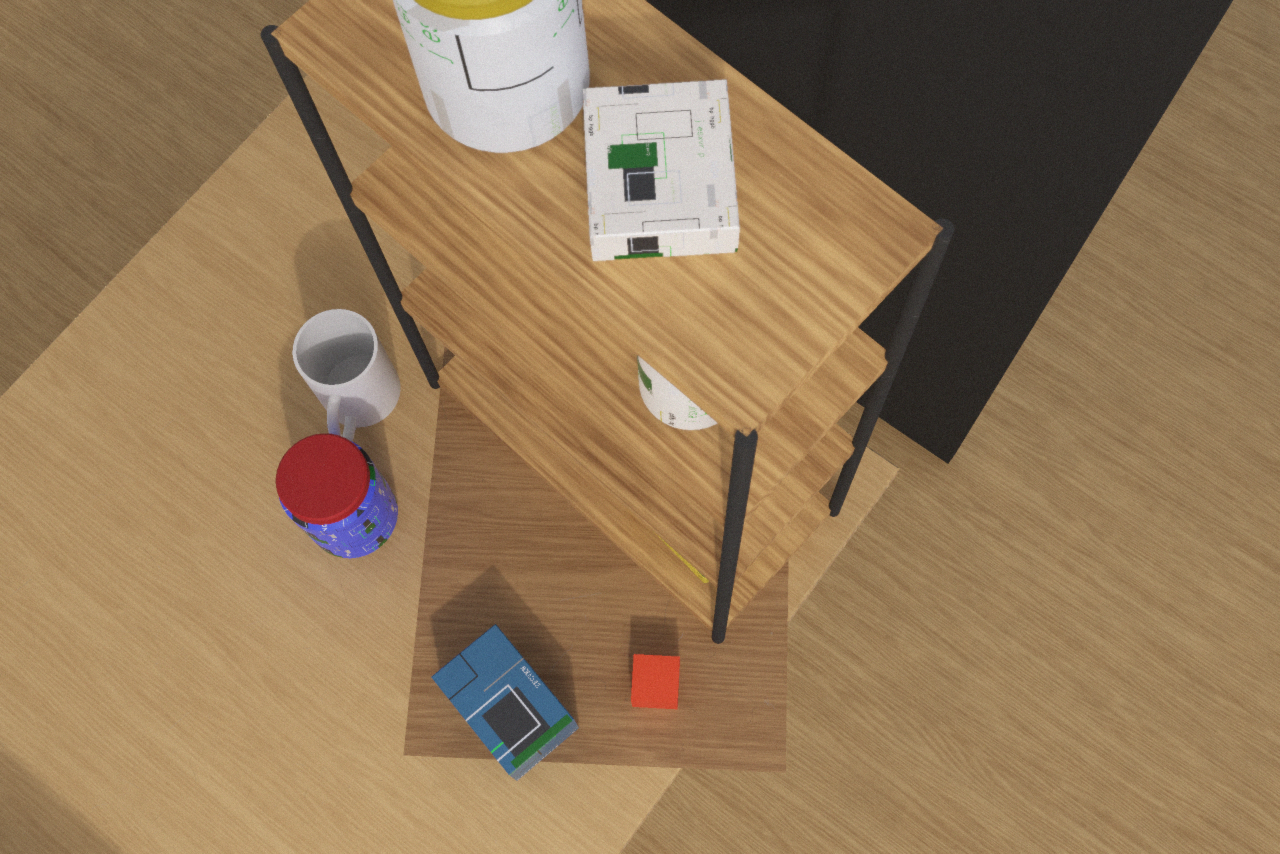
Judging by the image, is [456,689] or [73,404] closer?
[456,689]

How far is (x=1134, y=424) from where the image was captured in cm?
212.5

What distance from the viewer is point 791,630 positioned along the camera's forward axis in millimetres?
2036

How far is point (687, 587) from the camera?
1182mm

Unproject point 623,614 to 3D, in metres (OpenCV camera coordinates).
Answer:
(-0.014, 0.162, 1.191)

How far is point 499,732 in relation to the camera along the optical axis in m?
1.103

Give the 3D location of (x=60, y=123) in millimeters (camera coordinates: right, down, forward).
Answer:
(-987, -517, 2353)

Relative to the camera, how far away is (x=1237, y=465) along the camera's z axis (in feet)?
6.886

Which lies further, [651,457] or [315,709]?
[315,709]

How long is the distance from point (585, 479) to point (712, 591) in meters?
0.149

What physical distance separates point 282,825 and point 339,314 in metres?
0.430

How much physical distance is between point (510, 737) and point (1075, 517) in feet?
4.077

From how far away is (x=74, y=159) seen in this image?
2.329 metres

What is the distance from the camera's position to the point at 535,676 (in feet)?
3.664

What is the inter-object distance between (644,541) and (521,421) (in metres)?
0.156

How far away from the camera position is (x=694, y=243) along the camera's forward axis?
69.3cm

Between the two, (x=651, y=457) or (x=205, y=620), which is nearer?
(x=651, y=457)

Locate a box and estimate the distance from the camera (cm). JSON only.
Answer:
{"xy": [660, 170], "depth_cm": 69.1}
